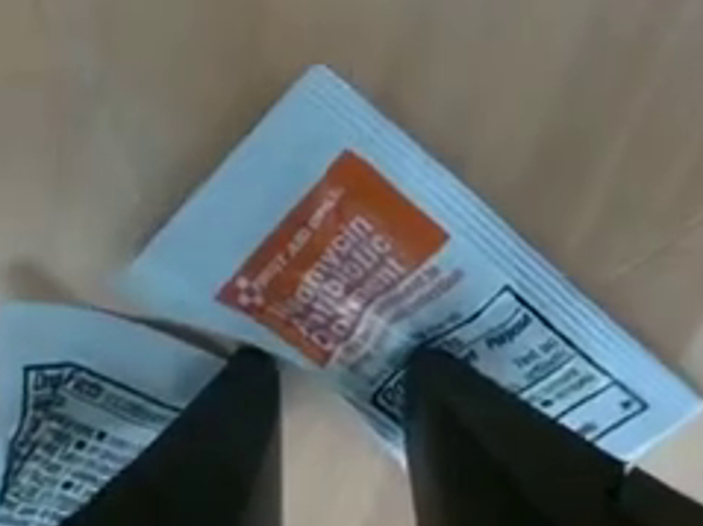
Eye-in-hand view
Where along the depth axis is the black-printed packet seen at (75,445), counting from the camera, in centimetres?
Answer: Depth: 10.7 cm.
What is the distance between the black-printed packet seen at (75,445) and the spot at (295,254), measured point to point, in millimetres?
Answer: Approximately 34 mm.
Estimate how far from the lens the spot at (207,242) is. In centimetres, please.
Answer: Close to 10.0 cm.
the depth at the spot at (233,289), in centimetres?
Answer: 10.3 cm or so.
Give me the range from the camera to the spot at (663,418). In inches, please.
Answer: Maybe 4.5 in.
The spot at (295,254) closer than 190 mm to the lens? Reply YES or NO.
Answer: YES.
